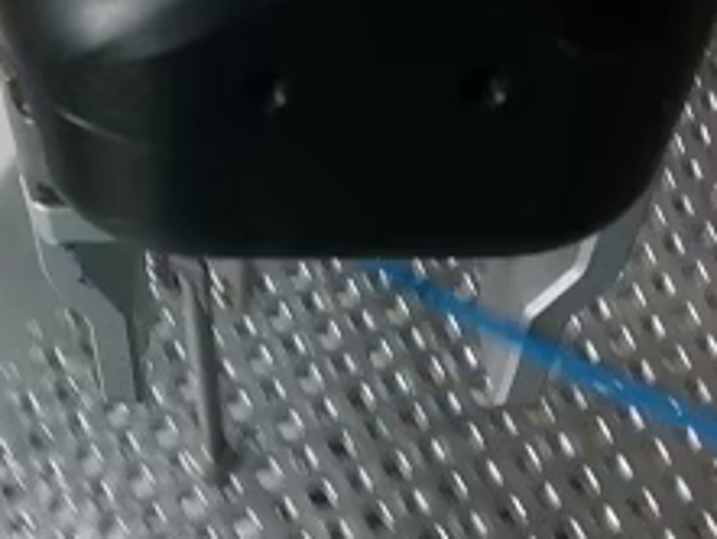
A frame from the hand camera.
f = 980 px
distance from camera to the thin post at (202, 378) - 294 millimeters
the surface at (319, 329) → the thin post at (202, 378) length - 85 millimeters
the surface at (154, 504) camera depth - 326 millimeters
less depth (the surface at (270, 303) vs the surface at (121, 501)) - the surface at (121, 501)
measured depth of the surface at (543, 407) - 362 millimeters
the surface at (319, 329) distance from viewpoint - 372 millimeters
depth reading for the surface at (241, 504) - 329 millimeters
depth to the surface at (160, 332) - 363 millimeters
